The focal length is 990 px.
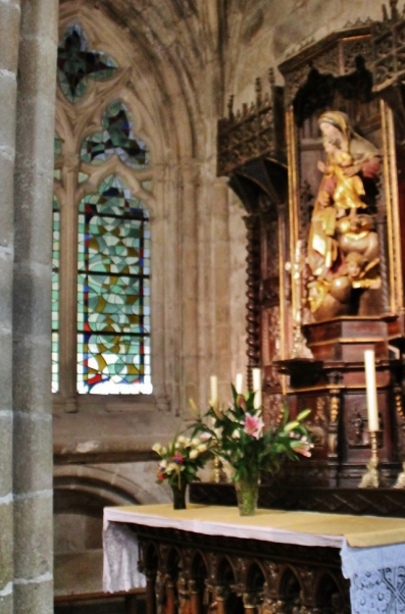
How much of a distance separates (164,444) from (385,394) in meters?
3.18

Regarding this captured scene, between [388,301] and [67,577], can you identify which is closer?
[388,301]

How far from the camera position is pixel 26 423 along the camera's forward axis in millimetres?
3538

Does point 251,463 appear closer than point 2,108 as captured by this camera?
No

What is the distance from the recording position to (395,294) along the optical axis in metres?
7.36

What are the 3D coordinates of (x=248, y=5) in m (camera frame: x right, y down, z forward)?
(0.49, -3.19, 10.40)

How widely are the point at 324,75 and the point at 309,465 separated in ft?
10.5

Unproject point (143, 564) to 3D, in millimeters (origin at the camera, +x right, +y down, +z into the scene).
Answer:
(-449, 1964, 7626)

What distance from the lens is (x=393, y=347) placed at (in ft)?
23.8

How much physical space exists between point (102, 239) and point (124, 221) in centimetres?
34

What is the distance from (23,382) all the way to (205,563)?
358 cm

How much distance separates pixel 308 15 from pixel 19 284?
21.5ft

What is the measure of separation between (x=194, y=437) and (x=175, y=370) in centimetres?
297

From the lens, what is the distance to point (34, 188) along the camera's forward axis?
3.67 m

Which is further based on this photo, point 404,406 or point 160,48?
point 160,48

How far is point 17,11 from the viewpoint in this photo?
3656 millimetres

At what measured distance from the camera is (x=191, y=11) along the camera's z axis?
35.0 feet

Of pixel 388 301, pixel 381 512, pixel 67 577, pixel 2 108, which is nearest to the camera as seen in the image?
pixel 2 108

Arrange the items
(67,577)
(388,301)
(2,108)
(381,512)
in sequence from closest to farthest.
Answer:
(2,108), (381,512), (388,301), (67,577)

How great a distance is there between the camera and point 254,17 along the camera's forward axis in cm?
1028

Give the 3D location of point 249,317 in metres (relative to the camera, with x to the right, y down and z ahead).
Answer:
(0.45, 0.10, 9.48)

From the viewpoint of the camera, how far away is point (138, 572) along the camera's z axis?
25.4ft

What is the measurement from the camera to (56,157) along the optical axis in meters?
10.4
